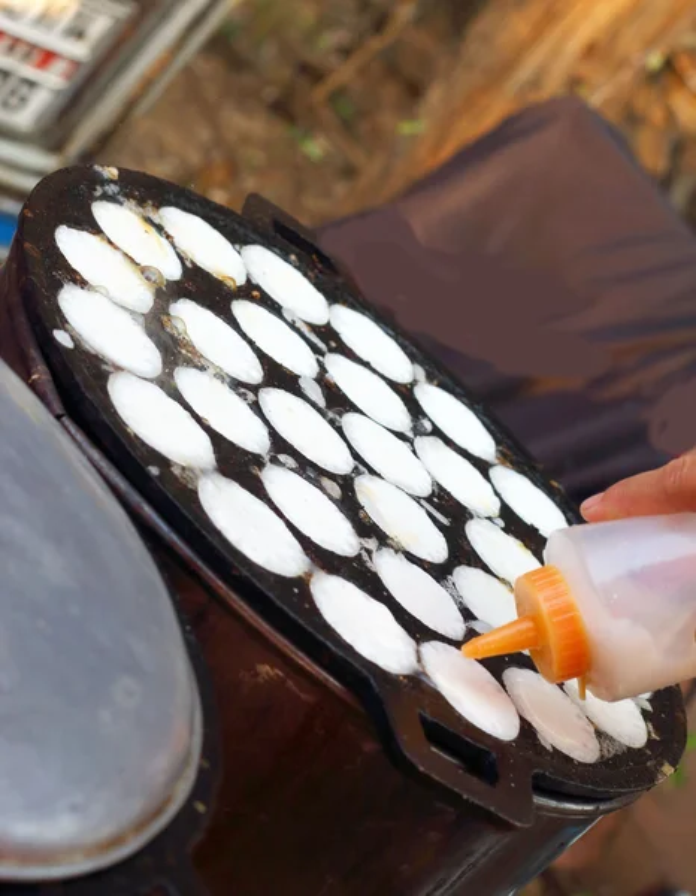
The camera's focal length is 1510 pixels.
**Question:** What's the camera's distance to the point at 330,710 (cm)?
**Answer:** about 53.1 cm

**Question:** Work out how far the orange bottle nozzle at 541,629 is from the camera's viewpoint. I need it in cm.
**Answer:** about 57.8 cm

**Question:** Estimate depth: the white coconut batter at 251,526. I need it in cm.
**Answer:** about 56.6 cm

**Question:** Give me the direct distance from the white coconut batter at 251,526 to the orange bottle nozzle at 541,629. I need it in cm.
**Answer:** about 11.8 cm

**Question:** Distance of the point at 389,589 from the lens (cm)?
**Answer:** about 60.6 cm

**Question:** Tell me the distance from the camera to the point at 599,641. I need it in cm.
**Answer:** about 57.7 cm

